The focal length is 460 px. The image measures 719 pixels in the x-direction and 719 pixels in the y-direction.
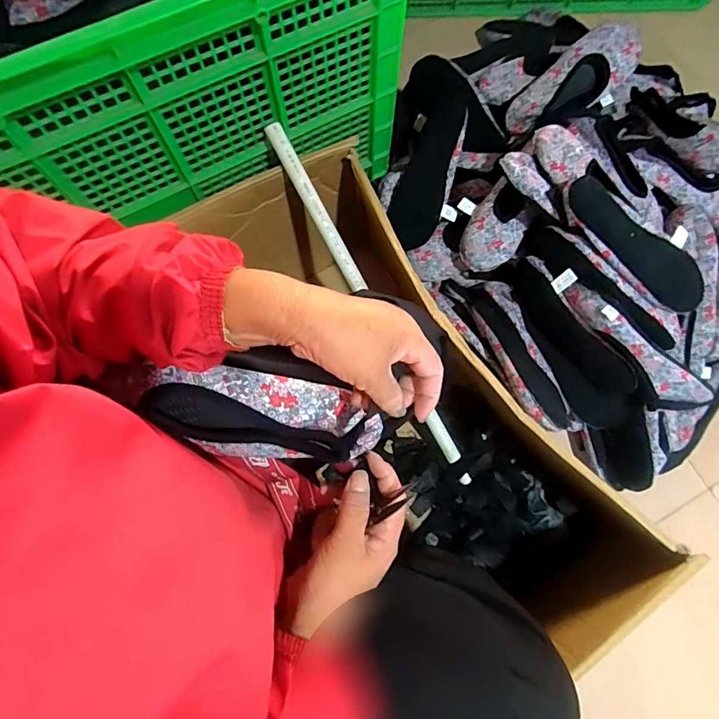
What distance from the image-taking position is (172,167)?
2.092 ft

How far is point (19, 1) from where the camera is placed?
472 millimetres

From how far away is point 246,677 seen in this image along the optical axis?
0.836 feet

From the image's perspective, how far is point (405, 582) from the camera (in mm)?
504

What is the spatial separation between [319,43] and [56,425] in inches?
22.38

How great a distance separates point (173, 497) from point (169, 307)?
12.1 cm

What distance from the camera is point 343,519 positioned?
1.150 feet

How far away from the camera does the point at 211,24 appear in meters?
0.49

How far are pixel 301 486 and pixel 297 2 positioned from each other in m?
0.53

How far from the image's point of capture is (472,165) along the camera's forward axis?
0.83 meters

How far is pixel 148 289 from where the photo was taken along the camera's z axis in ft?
0.99

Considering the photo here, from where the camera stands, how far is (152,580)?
231mm

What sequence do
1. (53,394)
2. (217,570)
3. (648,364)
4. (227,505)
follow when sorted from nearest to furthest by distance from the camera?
(53,394) < (217,570) < (227,505) < (648,364)

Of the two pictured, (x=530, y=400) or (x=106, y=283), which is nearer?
(x=106, y=283)

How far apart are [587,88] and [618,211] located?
301mm

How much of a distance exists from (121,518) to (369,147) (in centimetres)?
75.4

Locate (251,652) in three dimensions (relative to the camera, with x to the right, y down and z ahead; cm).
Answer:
(-6.2, 16.8, 26.4)

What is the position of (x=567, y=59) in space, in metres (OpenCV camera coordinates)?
(0.361, -0.519, 0.797)

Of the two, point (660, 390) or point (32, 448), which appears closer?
point (32, 448)

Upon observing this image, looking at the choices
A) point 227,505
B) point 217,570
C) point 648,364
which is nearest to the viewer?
point 217,570

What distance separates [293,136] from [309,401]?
0.49 metres

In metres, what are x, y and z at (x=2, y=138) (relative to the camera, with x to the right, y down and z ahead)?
(-0.384, -0.238, 0.496)

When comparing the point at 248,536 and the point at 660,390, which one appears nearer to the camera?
the point at 248,536
